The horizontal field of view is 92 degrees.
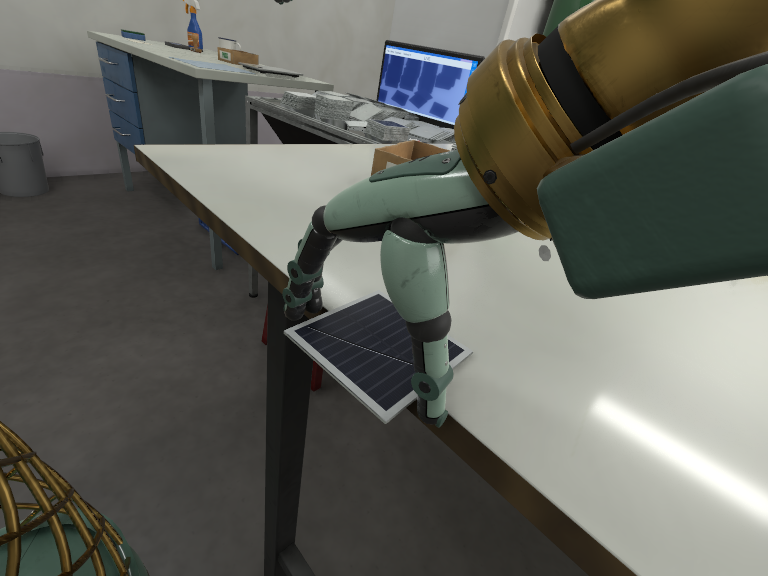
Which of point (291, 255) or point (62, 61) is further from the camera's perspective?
point (62, 61)

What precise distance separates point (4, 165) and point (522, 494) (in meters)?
2.62

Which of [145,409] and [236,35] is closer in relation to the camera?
[145,409]

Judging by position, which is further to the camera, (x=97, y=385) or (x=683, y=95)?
(x=97, y=385)

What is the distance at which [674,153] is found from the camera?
0.04m

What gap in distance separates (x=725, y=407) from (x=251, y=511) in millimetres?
918

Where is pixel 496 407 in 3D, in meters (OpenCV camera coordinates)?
(0.058, 0.062, 0.191)

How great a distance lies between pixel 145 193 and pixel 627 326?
2592 millimetres

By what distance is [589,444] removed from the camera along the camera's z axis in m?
0.18

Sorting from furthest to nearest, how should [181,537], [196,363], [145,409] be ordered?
1. [196,363]
2. [145,409]
3. [181,537]

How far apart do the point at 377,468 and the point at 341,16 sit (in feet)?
11.22

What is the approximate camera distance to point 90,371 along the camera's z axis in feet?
3.58

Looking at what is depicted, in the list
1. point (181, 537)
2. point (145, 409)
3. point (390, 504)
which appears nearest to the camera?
point (181, 537)

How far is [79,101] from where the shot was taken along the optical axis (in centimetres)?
212.0

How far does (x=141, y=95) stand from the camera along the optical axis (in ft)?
5.53

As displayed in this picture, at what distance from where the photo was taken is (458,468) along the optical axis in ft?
3.39

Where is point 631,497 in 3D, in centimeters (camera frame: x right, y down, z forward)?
(10.7, 9.1, 16.1)

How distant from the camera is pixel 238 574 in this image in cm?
74.6

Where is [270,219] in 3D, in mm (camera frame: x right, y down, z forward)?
(-104, -63, 339)

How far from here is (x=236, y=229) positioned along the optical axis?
12.22 inches

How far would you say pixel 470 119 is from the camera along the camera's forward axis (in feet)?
0.35

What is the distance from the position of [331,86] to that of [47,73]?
1.62 metres

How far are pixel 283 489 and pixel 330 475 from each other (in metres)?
0.46
